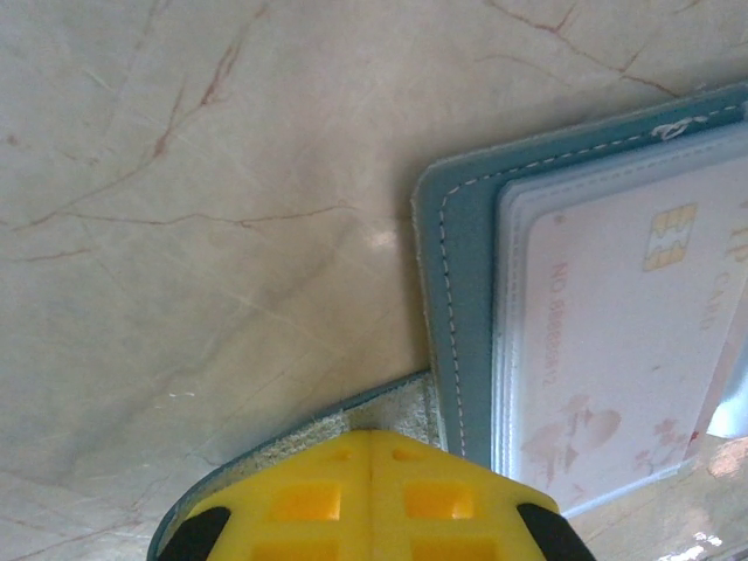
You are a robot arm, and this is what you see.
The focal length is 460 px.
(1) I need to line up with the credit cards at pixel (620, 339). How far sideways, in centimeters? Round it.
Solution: Right 5 cm
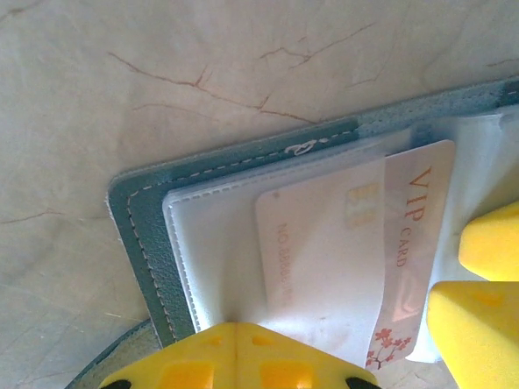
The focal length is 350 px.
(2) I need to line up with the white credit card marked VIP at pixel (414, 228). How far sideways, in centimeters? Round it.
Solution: Right 5 cm
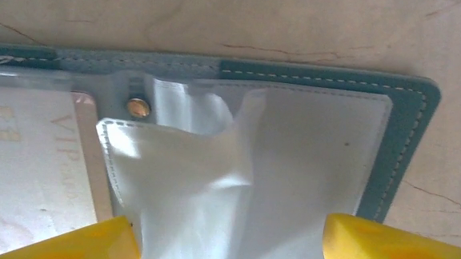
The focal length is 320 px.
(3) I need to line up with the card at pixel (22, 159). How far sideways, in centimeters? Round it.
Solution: Left 6 cm
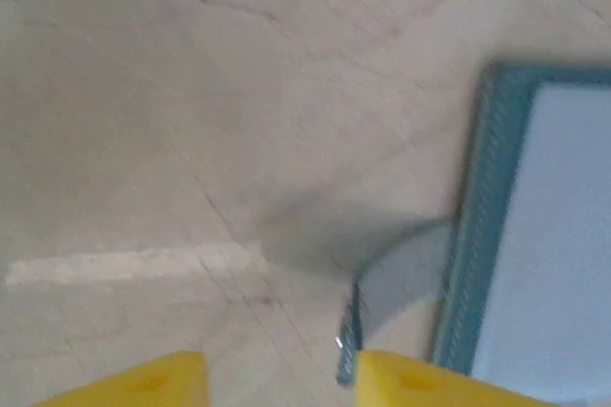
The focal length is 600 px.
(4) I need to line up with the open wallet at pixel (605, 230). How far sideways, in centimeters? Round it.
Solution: Right 9 cm
